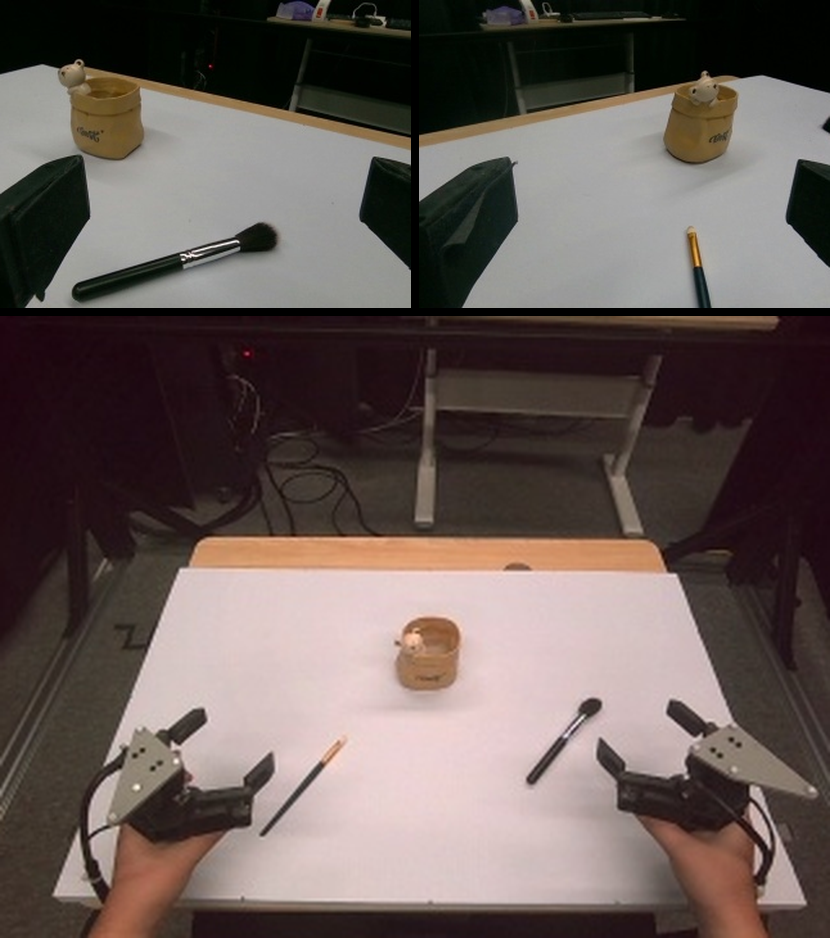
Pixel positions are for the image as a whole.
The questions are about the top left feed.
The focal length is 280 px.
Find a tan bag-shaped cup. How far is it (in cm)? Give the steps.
Pixel: (106, 117)
Opposite edges: (71, 118), (140, 118)
Apparent size = 140 - 71 = 69 px
True size ≈ 7.7 cm
Depth = focal length * true size / apparent size = 280 * 7.7 / 69 = 31.2 cm
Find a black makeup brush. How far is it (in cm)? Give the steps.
Pixel: (175, 263)
Opposite edges: (72, 288), (274, 233)
Apparent size = sqrt((274 - 72)^2 + (288 - 233)^2) = 209 px
True size ≈ 14.7 cm
Depth = focal length * true size / apparent size = 280 * 14.7 / 209 = 19.7 cm
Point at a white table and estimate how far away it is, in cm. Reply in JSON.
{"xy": [285, 186], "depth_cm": 29.6}
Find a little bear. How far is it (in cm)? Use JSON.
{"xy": [75, 75], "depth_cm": 29.0}
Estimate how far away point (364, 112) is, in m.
1.533
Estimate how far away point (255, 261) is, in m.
0.214
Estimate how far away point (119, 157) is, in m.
0.324
